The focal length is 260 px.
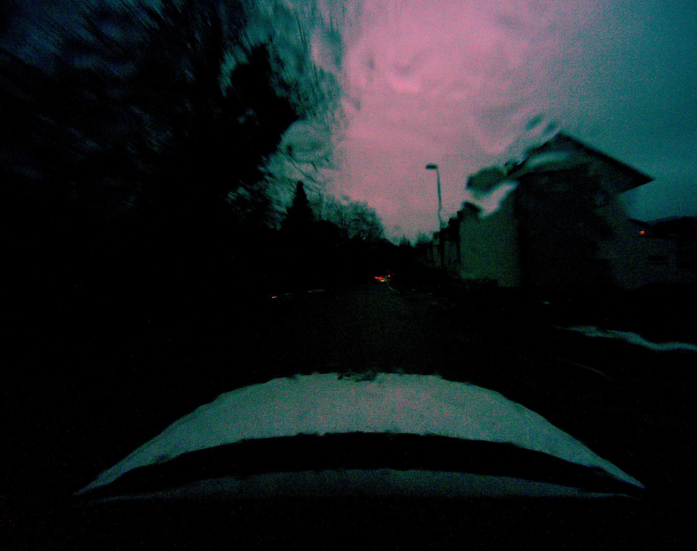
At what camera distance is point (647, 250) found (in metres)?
16.7

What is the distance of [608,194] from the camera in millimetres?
17118

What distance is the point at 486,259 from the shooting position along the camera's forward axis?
18.1m

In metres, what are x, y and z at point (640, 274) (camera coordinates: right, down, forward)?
(18.37, 0.04, 16.68)

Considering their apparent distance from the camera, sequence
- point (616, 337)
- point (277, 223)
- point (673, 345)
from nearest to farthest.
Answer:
point (673, 345) < point (616, 337) < point (277, 223)

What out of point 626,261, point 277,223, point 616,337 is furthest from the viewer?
point 626,261

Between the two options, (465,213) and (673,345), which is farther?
(465,213)

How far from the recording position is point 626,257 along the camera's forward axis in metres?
16.9

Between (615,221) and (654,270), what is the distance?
149 inches

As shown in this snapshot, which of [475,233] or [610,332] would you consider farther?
[475,233]

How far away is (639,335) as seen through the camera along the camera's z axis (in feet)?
16.8

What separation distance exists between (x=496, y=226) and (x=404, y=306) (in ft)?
34.8

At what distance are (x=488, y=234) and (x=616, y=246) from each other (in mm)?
7852

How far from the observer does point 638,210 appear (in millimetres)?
16751

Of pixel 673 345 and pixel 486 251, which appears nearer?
pixel 673 345

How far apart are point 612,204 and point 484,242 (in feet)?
27.1

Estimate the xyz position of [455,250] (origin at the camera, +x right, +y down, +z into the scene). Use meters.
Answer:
(7.81, -1.75, 20.02)

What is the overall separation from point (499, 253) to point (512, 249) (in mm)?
870

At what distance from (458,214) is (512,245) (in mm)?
4265

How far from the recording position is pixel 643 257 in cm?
1671

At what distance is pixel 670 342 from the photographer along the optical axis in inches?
184

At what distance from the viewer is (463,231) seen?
18.4 meters

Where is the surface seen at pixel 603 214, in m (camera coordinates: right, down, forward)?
(16.41, -3.83, 17.15)
